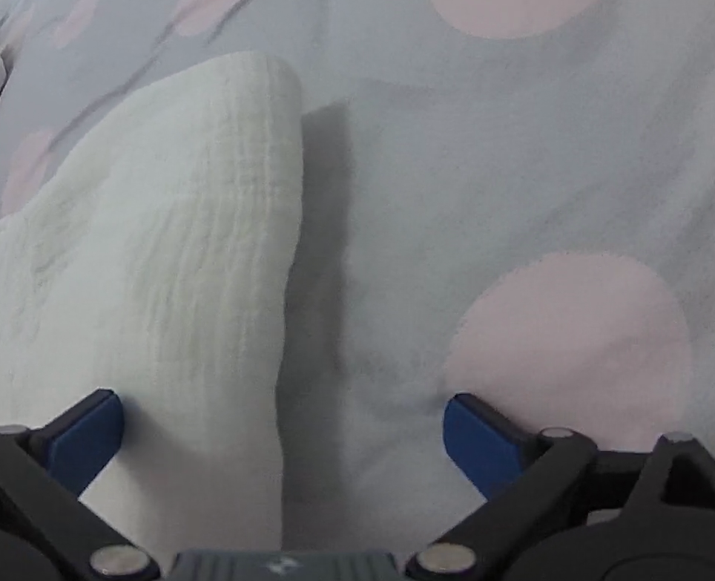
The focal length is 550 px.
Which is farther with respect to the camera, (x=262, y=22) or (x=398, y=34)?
(x=262, y=22)

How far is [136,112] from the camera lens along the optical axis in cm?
18.1

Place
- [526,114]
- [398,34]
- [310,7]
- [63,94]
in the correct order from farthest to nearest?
[63,94] > [310,7] > [398,34] > [526,114]

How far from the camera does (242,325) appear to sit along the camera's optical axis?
140mm

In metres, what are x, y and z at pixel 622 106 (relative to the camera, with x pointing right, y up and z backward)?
(0.081, 0.053, -0.147)

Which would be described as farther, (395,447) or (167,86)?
(167,86)

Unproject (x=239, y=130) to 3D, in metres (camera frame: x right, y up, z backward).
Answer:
(-0.037, 0.051, -0.170)

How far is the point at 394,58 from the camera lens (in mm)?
195

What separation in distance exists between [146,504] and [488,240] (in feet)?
0.391

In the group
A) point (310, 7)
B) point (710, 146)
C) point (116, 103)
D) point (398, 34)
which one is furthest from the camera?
point (116, 103)

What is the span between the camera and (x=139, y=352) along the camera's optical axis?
0.460 ft

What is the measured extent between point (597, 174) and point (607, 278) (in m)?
0.031

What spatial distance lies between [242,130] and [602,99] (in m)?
0.114

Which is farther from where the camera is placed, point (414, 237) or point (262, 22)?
point (262, 22)

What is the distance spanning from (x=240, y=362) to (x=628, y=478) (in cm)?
9.5

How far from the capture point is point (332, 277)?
7.09 inches

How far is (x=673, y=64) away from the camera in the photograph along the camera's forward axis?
14.0 centimetres

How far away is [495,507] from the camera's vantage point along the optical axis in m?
0.072

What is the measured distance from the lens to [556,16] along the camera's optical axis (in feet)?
0.542

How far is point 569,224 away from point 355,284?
0.068 m

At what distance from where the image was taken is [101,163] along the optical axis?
18.4cm

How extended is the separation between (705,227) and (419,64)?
0.114 m

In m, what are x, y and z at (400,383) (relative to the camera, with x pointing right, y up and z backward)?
(0.013, -0.027, -0.158)
